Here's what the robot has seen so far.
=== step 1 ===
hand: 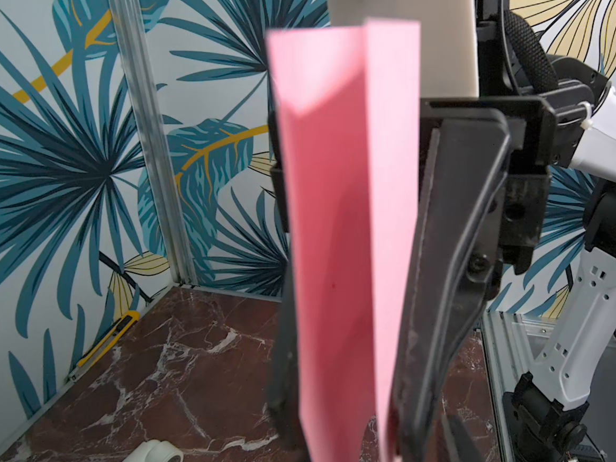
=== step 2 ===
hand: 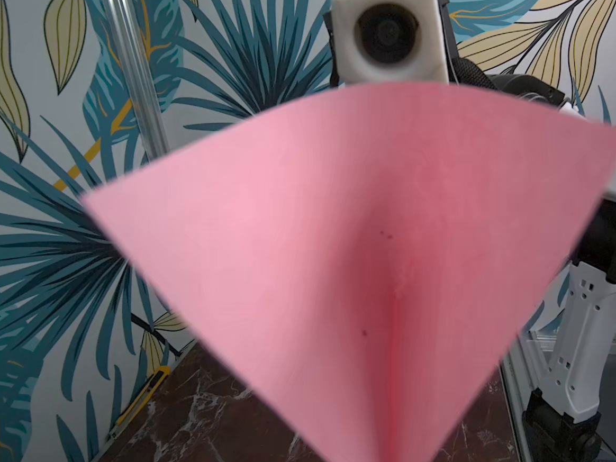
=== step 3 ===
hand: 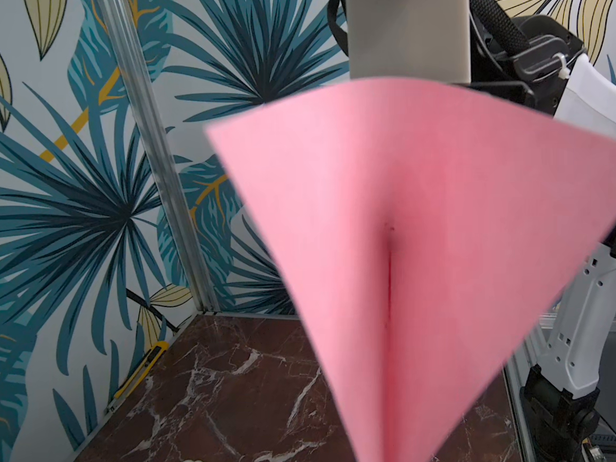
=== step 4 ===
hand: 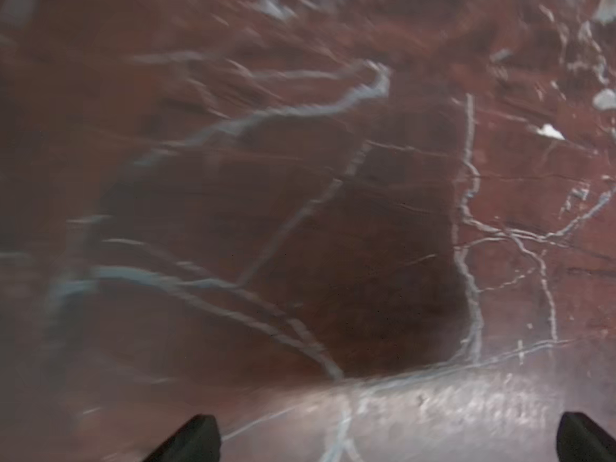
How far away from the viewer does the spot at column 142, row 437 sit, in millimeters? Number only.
146

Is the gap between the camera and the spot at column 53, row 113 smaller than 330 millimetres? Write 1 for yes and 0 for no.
1

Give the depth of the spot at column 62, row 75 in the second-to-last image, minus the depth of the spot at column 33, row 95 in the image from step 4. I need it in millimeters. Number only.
548

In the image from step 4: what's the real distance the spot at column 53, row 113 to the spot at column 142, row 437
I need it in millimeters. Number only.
111

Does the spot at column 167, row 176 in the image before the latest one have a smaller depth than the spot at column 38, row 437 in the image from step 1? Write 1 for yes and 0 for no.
0

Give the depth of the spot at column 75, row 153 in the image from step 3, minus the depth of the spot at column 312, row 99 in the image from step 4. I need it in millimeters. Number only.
588

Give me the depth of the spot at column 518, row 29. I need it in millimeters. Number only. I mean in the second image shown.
541

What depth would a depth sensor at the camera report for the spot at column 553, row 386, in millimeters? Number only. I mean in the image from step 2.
421

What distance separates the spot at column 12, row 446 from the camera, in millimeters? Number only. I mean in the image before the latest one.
633

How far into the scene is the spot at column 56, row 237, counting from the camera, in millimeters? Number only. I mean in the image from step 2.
692

